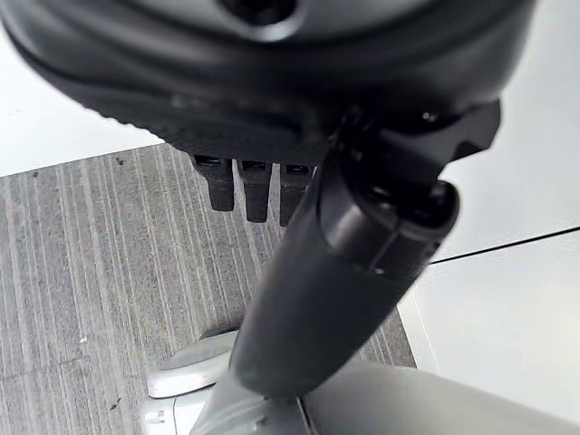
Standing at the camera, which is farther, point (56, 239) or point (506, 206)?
point (56, 239)

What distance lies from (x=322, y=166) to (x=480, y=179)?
0.30 metres

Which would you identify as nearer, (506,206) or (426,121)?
(426,121)

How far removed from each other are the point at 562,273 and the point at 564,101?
13.5cm

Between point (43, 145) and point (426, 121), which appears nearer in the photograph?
point (426, 121)

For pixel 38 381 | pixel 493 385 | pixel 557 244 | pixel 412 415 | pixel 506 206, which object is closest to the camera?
pixel 412 415

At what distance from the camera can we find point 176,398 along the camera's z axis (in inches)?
14.43

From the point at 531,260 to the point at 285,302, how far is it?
287mm

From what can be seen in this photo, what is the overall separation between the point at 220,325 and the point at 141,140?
1.404 feet

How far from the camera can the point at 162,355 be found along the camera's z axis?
1.803ft

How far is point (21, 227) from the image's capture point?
56.0cm

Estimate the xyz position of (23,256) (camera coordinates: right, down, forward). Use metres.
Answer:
(-0.569, 0.061, 0.552)

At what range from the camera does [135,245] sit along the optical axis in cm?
57.5

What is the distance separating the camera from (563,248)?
219 millimetres

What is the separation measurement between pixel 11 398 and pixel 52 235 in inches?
12.68

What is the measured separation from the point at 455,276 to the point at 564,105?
25.2 centimetres

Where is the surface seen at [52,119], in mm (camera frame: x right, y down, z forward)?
(-448, -192, 486)

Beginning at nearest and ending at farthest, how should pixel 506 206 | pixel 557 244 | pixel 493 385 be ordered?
pixel 557 244 < pixel 506 206 < pixel 493 385

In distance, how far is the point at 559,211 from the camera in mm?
213

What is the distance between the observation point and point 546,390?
27.7 centimetres

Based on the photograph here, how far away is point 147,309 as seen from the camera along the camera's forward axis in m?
0.56

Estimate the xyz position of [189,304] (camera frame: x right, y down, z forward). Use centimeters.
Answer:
(-23.4, 16.1, 56.7)

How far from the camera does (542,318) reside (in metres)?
0.26
